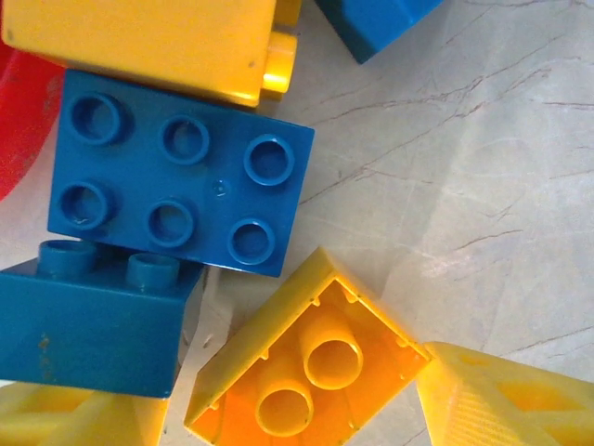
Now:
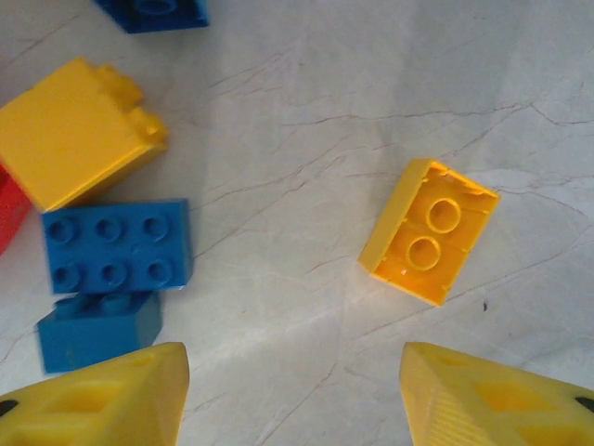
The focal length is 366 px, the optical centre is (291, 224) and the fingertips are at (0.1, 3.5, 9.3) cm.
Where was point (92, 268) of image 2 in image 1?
[133, 203]
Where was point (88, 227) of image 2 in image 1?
[149, 126]
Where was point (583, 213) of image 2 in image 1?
out of view
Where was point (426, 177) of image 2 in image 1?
out of view
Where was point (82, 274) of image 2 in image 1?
[111, 208]
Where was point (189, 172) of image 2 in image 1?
[305, 63]
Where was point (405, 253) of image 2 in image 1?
out of view
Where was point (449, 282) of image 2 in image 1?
out of view
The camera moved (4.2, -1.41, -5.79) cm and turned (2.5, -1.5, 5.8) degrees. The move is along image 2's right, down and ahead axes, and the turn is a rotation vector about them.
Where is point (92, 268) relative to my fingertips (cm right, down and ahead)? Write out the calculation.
In image 1: (133, 203)
Lens distortion: small
Without the rotation = (133, 203) rotated by (-2.5, 1.5, -5.8) degrees = (144, 235)
Shift in x = 144 − 92 = 52 px
Pixels from centre = 144 − 291 = -147 px
Depth = (focal length × move right − pixels from centre × move ahead) / shift = (366 × 4.2 − (-147) × (-5.79)) / 52 = (1537.2 − 851.13) / 52 = 686.07 / 52 = 13.2 cm
Right of the camera = (x − centre x) × depth / focal length = (92 − 291) × 13.2 / 366 = -7.2 cm
Down from the camera = (y − centre y) × depth / focal length = (268 − 224) × 13.2 / 366 = 1.6 cm
Offset = (right, down, depth) − fingertips = (-7.2, 1.6, 13.2) − (0.1, 3.5, 9.3) = (-7.3, -1.9, 3.9) cm
Would closing now pinch that exact spot? no
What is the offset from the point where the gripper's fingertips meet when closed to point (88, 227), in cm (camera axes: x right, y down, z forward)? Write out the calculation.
In image 1: (149, 126)
Lens distortion: small
Without the rotation = (149, 126) rotated by (-2.5, 1.5, -5.8) degrees = (153, 158)
Shift in y = 158 − 227 = -69 px
Pixels from centre = 158 − 224 = -66 px
Depth = (focal length × move down − pixels from centre × move ahead) / shift = (366 × (-1.41) − (-66) × (-5.79)) / (-69) = (-516.06 − 382.14) / (-69) = -898.2 / (-69) = 13.0 cm
Right of the camera = (x − centre x) × depth / focal length = (88 − 291) × 13.0 / 366 = -7.2 cm
Down from the camera = (y − centre y) × depth / focal length = (227 − 224) × 13.0 / 366 = 0.1 cm
Offset = (right, down, depth) − fingertips = (-7.2, 0.1, 13.0) − (0.1, 3.5, 9.3) = (-7.3, -3.4, 3.7) cm
Would closing now pinch that exact spot? no
